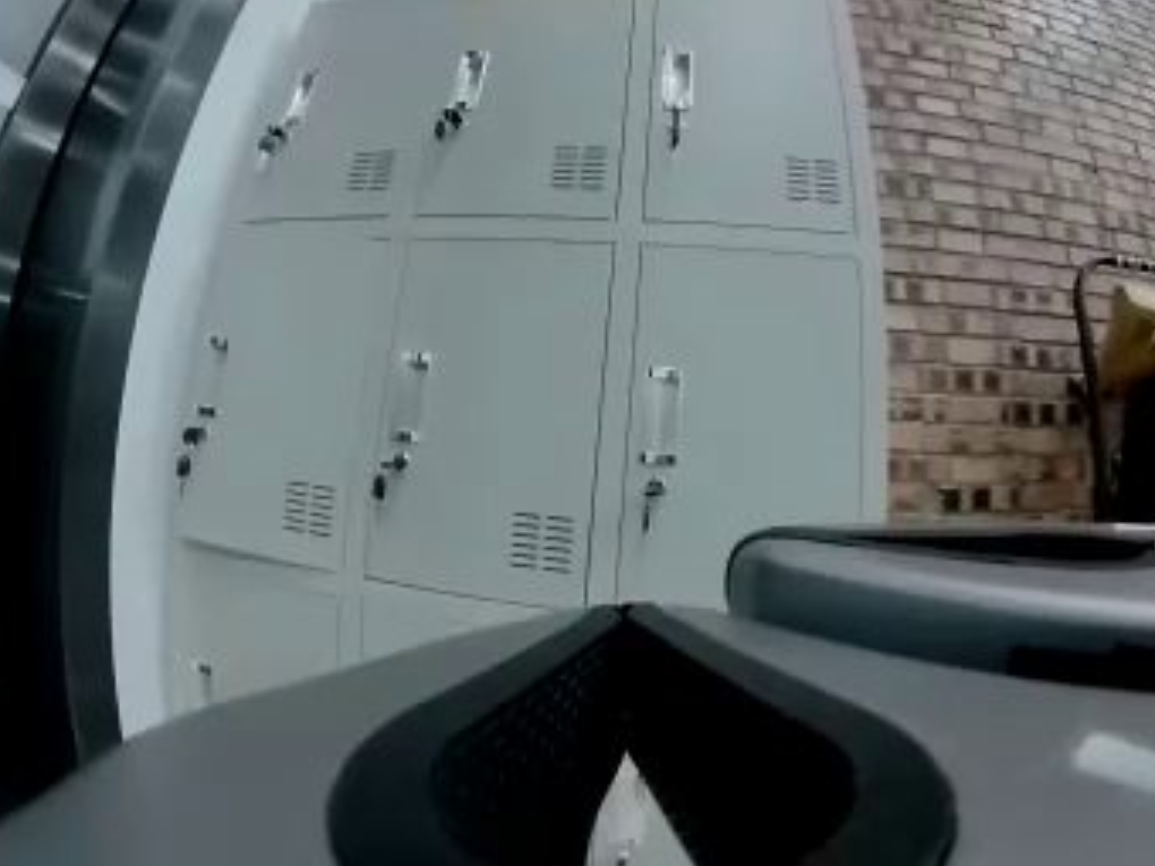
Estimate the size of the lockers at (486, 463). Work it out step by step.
Real size ≈ 41.0 cm
Edges: (473, 594), (510, 243)
Size in pixels = sqrt((510 - 473)^2 + (594 - 243)^2) = 353 px
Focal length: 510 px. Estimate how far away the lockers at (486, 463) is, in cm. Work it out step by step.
Distance = focal length * real size / size in pixels = 510 * 41.0 / 353 = 59.2 cm
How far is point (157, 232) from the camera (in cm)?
53.6
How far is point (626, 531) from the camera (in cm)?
53.3
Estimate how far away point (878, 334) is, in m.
0.551
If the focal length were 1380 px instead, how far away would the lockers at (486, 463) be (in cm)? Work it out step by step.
Distance = focal length * real size / size in pixels = 1380 * 41.0 / 353 = 160.3 cm
